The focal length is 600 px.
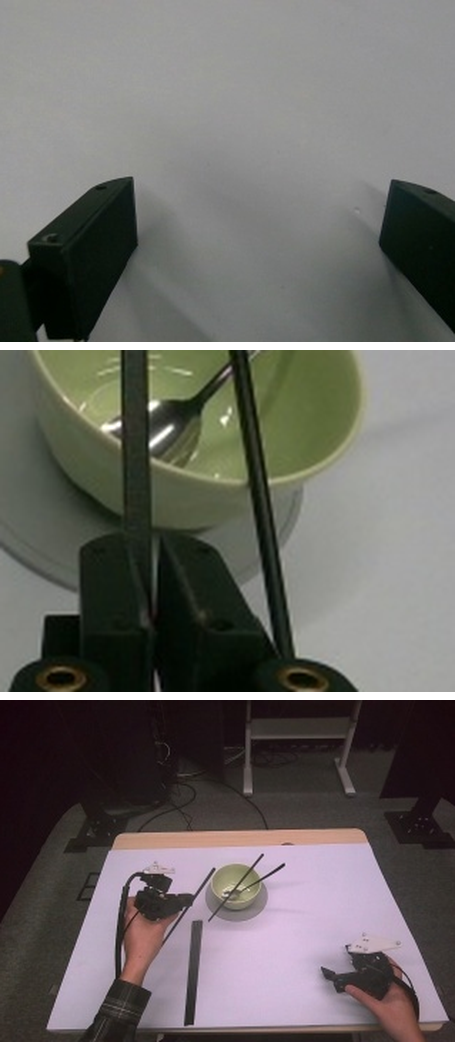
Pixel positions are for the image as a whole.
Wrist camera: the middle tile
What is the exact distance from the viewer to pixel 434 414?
35.8cm

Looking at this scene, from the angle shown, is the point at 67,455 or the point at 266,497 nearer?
the point at 266,497

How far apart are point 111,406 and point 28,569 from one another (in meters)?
0.081

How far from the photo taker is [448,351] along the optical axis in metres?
0.396

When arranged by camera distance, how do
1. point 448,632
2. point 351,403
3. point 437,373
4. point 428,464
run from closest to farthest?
point 351,403, point 448,632, point 428,464, point 437,373

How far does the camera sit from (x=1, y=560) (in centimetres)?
21.1

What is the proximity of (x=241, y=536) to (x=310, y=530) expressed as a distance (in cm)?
3.9

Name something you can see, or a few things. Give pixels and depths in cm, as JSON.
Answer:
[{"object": "black chopstick", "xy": [133, 420], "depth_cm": 11.0}]

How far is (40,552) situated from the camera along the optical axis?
8.48 inches

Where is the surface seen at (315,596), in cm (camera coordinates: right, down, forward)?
(3.5, 3.2, 26.1)

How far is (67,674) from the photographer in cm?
6.7

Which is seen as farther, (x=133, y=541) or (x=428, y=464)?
(x=428, y=464)

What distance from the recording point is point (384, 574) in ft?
0.929

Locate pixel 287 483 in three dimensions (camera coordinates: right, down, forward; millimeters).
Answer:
(17, -11, 191)

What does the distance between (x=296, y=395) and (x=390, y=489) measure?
0.275 feet

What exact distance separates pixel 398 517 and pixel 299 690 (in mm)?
245

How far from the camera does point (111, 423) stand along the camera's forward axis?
24.4 centimetres

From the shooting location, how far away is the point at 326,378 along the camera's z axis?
0.246m
